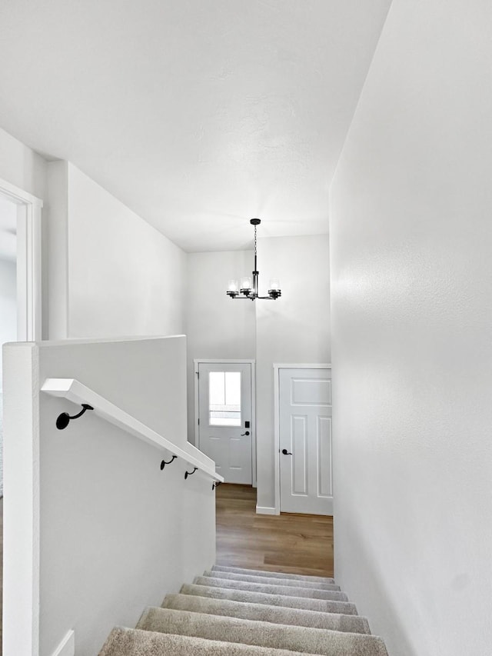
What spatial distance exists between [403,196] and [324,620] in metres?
1.80

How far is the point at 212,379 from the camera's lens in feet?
16.8

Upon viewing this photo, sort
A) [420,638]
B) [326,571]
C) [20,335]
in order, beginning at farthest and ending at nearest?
[326,571] > [20,335] > [420,638]

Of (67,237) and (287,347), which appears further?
(287,347)

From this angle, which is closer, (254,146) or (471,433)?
(471,433)

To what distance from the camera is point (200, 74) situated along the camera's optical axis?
1.60 meters

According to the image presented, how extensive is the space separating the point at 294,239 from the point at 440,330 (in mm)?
3646

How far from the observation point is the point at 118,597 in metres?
1.41

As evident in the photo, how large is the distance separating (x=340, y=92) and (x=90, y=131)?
4.45 ft

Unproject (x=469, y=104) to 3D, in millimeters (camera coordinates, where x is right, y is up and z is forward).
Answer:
(436, 437, 709)

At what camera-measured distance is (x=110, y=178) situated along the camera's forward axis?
2633mm

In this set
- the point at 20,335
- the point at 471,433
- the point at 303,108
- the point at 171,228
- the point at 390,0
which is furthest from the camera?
the point at 171,228

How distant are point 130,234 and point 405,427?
114 inches

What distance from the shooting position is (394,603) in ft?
4.03

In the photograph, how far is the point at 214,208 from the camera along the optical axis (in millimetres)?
3309

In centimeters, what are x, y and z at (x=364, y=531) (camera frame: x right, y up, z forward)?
(55, -95, 169)

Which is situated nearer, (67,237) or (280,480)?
(67,237)

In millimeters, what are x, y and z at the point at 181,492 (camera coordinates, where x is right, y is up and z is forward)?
(-385, -986, 2176)

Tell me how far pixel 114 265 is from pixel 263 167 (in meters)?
1.43

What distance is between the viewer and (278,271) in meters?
4.39

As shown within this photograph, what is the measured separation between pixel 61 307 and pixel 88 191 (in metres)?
0.88

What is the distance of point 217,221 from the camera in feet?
12.1

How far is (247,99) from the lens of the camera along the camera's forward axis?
69.9 inches
